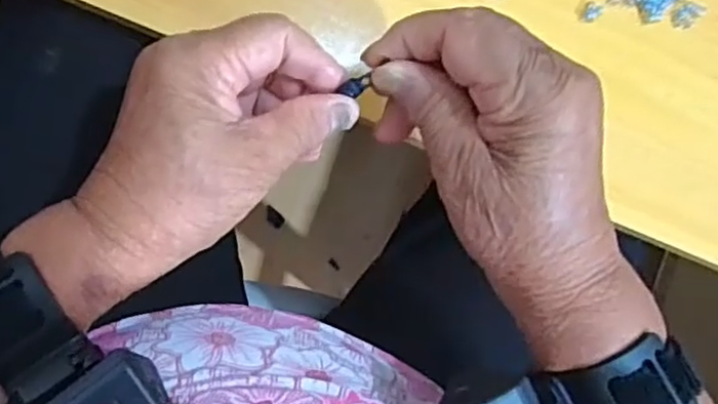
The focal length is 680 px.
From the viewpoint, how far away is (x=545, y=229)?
267 millimetres

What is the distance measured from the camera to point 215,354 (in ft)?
0.98

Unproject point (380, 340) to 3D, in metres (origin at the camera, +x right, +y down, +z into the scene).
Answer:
(0.012, 0.096, 0.475)

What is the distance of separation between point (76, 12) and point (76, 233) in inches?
5.36

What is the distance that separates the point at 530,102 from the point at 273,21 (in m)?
0.10

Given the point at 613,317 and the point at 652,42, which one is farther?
the point at 652,42

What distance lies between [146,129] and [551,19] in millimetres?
243

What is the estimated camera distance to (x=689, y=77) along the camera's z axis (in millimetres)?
430

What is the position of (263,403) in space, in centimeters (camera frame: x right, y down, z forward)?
(-4.0, 8.3, 27.5)

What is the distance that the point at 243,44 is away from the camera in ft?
0.87

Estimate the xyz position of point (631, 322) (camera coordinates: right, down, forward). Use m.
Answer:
(0.102, 0.047, 0.280)

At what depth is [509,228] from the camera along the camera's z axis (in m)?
0.27

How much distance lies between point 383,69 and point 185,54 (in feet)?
0.27

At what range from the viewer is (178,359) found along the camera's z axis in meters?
0.29

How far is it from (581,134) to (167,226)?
154 millimetres

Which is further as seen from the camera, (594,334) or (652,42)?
(652,42)

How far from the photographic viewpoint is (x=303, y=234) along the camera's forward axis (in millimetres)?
857

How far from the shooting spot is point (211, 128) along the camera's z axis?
0.26 m

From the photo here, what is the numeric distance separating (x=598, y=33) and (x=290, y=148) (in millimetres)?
217

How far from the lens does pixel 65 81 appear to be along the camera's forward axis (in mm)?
328
